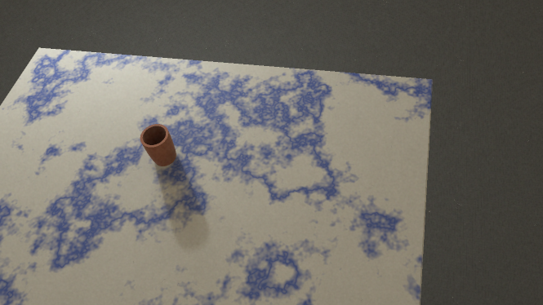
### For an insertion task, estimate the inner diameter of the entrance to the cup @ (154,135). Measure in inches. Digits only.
1.5

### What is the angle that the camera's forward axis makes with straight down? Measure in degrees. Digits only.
35

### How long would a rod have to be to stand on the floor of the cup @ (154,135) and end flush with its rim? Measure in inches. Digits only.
2.2

